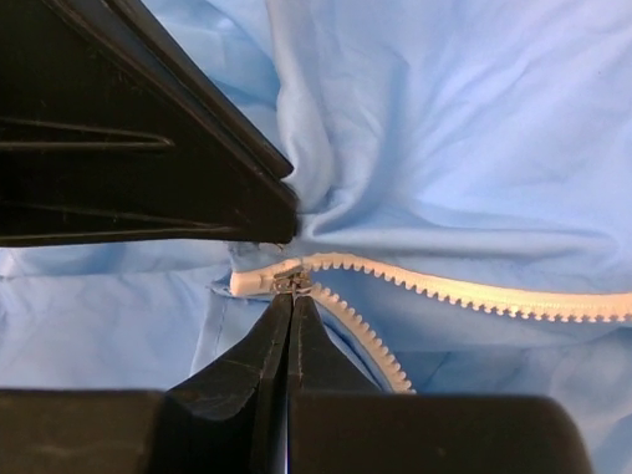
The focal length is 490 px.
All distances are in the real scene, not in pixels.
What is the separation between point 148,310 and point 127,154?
6.29 inches

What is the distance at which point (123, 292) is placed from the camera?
26.1cm

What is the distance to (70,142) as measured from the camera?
11.2 cm

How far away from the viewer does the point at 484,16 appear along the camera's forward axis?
0.612 ft

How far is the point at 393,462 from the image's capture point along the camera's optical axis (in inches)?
1.20

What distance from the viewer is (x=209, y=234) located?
12.6 centimetres

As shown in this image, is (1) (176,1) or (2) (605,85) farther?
(1) (176,1)

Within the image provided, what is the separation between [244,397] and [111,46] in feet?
0.249

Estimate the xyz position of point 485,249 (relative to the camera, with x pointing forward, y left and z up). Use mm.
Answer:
(151, -53, -4)

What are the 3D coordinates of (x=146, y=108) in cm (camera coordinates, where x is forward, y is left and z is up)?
(10.9, 3.8, 2.9)

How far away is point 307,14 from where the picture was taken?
0.164 metres

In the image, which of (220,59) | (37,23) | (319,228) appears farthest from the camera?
(220,59)

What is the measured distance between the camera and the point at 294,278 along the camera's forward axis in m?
0.151

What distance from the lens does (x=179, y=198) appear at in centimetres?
12.1

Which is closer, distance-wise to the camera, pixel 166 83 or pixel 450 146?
pixel 166 83

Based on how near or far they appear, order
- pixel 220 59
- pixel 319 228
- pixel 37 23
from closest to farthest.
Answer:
pixel 37 23 → pixel 319 228 → pixel 220 59

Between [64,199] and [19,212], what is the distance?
0.037ft

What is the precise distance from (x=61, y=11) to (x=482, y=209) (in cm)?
12.4

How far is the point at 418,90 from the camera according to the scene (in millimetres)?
189

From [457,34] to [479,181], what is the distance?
0.069m

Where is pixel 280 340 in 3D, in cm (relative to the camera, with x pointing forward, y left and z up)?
(10.5, 0.8, -2.2)

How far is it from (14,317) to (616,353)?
0.304 metres

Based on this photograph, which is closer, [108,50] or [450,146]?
[108,50]
